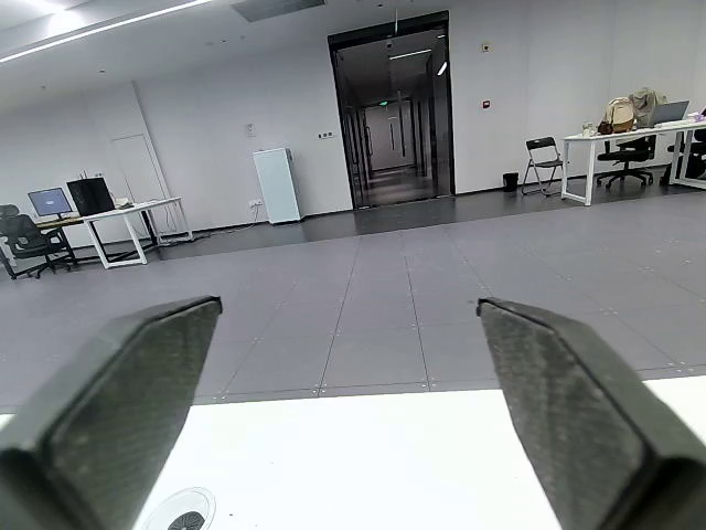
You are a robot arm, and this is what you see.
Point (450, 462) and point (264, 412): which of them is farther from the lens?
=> Point (264, 412)
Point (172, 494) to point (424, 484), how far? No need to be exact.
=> 22 centimeters
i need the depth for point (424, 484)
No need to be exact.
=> 26 centimeters
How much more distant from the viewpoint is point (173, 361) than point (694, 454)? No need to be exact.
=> 3 centimeters
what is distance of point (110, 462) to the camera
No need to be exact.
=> 6 centimeters
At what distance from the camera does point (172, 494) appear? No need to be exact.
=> 29 centimeters
